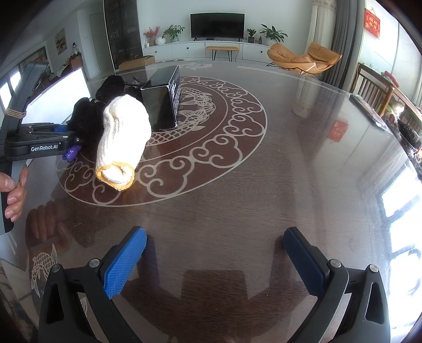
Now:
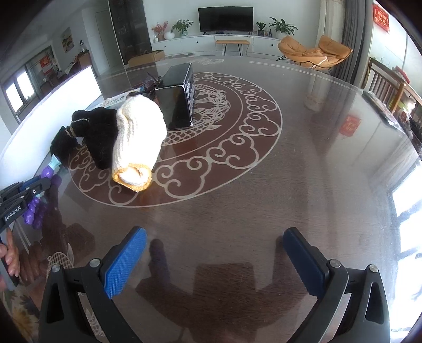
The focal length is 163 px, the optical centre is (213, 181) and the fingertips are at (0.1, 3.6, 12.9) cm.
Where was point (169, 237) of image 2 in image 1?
[152, 236]
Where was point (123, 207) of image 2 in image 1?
[106, 206]
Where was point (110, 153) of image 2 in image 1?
[95, 150]
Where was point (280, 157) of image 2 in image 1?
[264, 156]
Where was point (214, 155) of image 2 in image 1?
[197, 154]
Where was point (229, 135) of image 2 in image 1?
[213, 135]
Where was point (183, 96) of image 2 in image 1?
[168, 96]
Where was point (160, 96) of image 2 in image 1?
[147, 98]
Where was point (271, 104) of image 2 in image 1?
[257, 106]
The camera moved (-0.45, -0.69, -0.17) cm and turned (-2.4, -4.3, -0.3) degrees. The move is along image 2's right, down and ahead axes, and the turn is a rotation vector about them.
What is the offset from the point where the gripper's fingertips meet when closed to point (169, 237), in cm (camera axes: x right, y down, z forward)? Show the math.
In image 1: (152, 236)
Lens distortion: too large to triangulate
Depth ≈ 11.9 cm
Right of the camera ≈ -3.5 cm
Down from the camera ≈ 4.4 cm
From the fingertips = (right, down, depth) − fingertips = (-3.5, 4.4, 11.9) − (0.1, 3.6, 12.9) = (-3.6, 0.8, -1.0) cm
Would the fingertips close on that exact spot? maybe
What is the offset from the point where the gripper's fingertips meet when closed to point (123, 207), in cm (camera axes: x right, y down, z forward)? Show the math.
In image 1: (106, 206)
Lens distortion: too large to triangulate
Depth ≈ 13.5 cm
Right of the camera ≈ -8.5 cm
Down from the camera ≈ 2.4 cm
From the fingertips = (right, down, depth) − fingertips = (-8.5, 2.4, 13.5) − (0.1, 3.6, 12.9) = (-8.6, -1.2, 0.6) cm
Would the fingertips close on that exact spot? no
